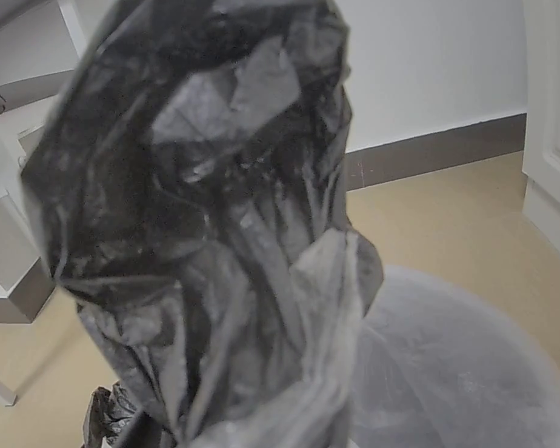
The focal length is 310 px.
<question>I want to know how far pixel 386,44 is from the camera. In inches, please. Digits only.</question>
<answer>22.3</answer>
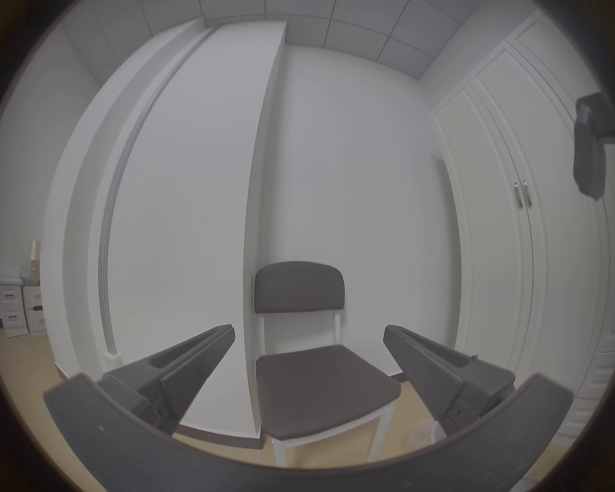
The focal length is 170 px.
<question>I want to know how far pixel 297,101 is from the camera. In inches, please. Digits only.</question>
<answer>34.3</answer>
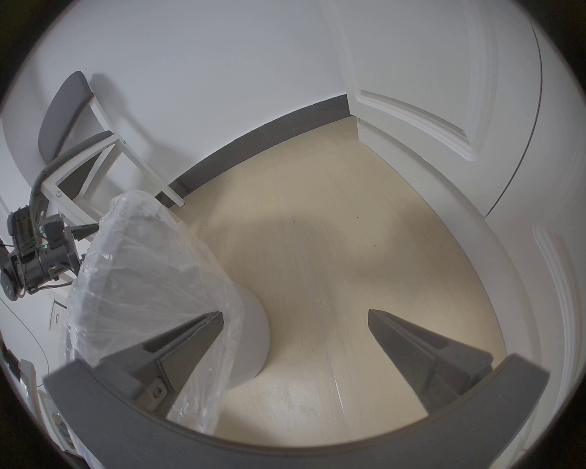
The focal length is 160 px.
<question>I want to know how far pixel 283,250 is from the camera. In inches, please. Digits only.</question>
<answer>12.1</answer>
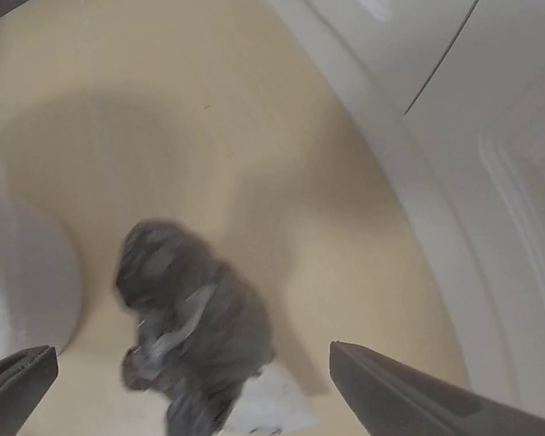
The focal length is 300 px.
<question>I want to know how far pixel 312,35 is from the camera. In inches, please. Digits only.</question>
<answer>12.2</answer>
